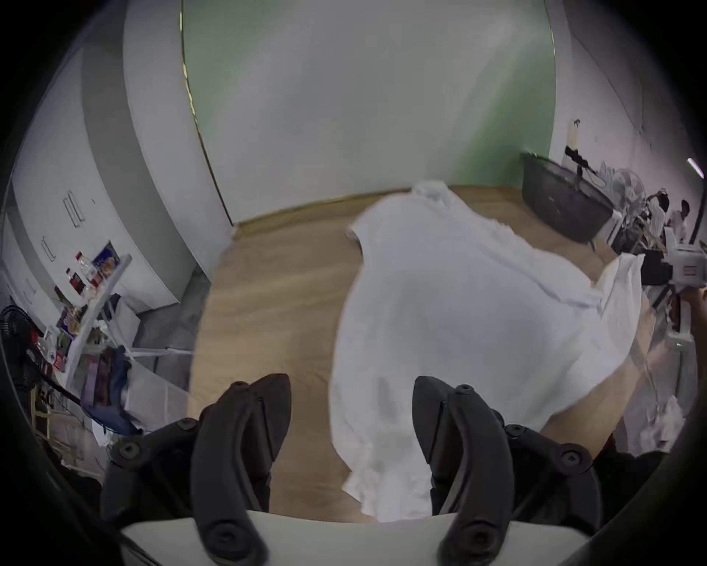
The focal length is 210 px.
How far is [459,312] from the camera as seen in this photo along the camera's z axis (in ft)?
0.86

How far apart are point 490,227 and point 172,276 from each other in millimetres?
1900

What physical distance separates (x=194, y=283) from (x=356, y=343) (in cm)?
180.6

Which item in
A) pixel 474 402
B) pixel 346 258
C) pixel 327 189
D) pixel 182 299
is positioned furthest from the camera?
pixel 182 299

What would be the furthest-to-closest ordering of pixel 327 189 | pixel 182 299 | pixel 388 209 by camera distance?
pixel 182 299 > pixel 327 189 > pixel 388 209

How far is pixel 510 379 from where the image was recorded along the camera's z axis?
195 mm

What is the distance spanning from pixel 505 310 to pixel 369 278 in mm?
211

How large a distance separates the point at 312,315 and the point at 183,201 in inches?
37.41

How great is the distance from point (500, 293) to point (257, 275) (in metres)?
0.40

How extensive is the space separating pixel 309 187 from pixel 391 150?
0.23 m

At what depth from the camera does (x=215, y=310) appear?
0.30 m

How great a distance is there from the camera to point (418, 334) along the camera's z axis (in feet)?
0.81

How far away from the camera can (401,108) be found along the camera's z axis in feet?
1.21

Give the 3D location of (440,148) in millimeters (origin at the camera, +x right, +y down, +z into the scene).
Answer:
(235, -366, 458)

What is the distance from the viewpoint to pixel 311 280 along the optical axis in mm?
324

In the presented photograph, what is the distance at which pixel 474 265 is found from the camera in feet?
1.01

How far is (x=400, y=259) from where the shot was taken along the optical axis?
32.4 cm

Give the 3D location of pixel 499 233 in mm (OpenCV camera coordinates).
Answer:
(293, -103, 350)

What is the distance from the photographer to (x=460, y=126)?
0.41m

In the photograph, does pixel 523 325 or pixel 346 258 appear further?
pixel 346 258

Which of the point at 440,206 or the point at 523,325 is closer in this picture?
the point at 523,325

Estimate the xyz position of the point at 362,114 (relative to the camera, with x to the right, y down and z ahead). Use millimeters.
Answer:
(18, -380, 369)

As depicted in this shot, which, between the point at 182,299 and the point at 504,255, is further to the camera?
the point at 182,299
